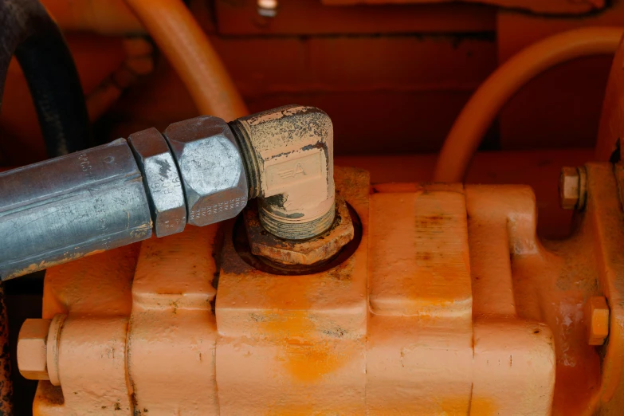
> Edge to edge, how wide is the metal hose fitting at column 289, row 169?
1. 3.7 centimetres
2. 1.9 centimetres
1
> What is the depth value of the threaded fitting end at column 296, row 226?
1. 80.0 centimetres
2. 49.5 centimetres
2
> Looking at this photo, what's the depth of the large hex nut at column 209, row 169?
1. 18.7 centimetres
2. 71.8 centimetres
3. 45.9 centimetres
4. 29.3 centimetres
3
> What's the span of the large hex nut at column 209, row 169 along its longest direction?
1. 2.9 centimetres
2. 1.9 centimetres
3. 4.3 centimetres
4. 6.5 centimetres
3
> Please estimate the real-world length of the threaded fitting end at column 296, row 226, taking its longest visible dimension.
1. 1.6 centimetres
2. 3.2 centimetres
2
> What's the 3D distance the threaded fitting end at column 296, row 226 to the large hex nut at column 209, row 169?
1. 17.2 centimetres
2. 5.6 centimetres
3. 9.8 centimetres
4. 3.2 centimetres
2
